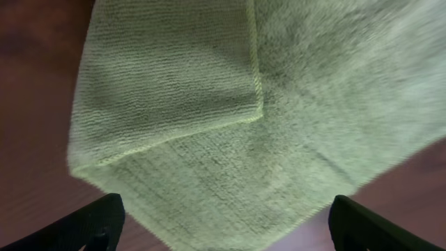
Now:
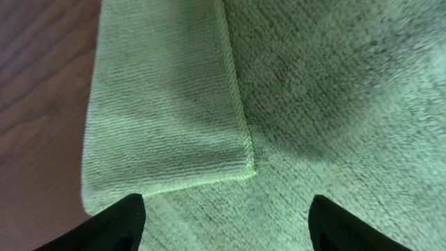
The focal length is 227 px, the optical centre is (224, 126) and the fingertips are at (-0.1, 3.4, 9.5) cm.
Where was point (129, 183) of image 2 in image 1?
[142, 130]
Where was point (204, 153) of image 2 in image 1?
[219, 98]
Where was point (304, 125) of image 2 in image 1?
[306, 74]
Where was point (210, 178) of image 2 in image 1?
[225, 121]
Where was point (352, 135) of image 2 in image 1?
[336, 82]
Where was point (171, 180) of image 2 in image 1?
[189, 124]
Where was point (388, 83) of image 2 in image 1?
[364, 43]
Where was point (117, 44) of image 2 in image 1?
out of view
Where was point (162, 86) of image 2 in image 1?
[180, 29]
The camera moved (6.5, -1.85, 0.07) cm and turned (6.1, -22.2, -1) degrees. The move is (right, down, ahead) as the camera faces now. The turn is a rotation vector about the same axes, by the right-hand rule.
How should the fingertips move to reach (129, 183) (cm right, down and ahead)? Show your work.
Same point in image 1: (142, 130)
Lens distortion: small
With the camera's turn undone = (142, 130) rotated by (-6.1, 22.2, 1) degrees = (233, 153)
Shift in x = 233 - 129 = 104 px
Pixels from centre = 233 - 224 = 9 px
Depth = (focal length * move right - pixels from centre * move ahead) / shift = (227 * 6.5 - 9 * 0.07) / 104 = (1475.5 - 0.63) / 104 = 1474.87 / 104 = 14.2 cm
Right of the camera = (x - centre x) * depth / focal length = (129 - 224) * 14.2 / 227 = -5.9 cm
Down from the camera = (y - centre y) * depth / focal length = (183 - 126) * 14.2 / 227 = 3.6 cm
Offset = (right, down, depth) - fingertips = (-5.9, 3.6, 14.2) - (-0.1, 3.4, 9.5) = (-5.8, 0.2, 4.7) cm
Between the fingers? no
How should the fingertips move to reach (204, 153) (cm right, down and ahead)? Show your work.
Same point in image 1: (219, 98)
Lens distortion: small
With the camera's turn undone = (219, 98) rotated by (-6.1, 22.2, 1) degrees = (311, 122)
Shift in x = 311 - 204 = 107 px
Pixels from centre = 311 - 224 = 87 px
Depth = (focal length * move right - pixels from centre * move ahead) / shift = (227 * 6.5 - 87 * 0.07) / 107 = (1475.5 - 6.09) / 107 = 1469.41 / 107 = 13.7 cm
Right of the camera = (x - centre x) * depth / focal length = (204 - 224) * 13.7 / 227 = -1.2 cm
Down from the camera = (y - centre y) * depth / focal length = (153 - 126) * 13.7 / 227 = 1.6 cm
Offset = (right, down, depth) - fingertips = (-1.2, 1.6, 13.7) - (-0.1, 3.4, 9.5) = (-1.1, -1.8, 4.2) cm
Between the fingers? no
